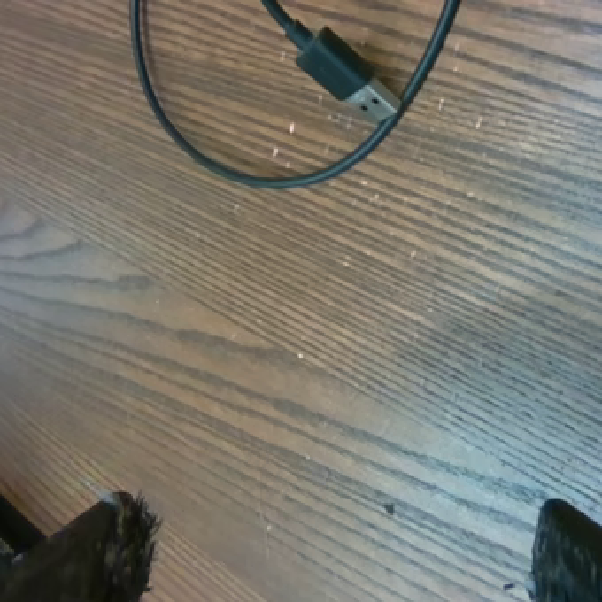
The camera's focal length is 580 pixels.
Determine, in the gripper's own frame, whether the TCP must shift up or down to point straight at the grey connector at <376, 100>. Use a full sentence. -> In the tool frame, the vertical direction toward the grey connector at <376, 100> is up.
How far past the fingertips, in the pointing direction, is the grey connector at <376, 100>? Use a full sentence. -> The forward distance from the fingertips along the gripper's pointing direction to the grey connector at <376, 100> is 0.106 m.
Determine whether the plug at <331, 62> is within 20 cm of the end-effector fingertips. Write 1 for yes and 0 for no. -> 1
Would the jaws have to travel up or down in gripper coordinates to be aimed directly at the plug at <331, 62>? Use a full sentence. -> For pointing at the plug at <331, 62>, the required vertical shift in the gripper's frame is up.
